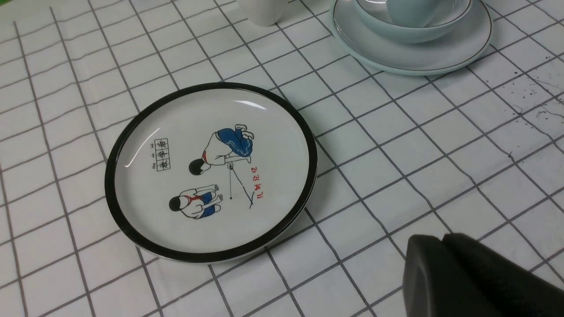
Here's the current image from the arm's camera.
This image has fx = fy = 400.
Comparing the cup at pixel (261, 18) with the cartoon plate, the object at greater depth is the cup.
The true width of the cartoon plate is 19.1 cm.
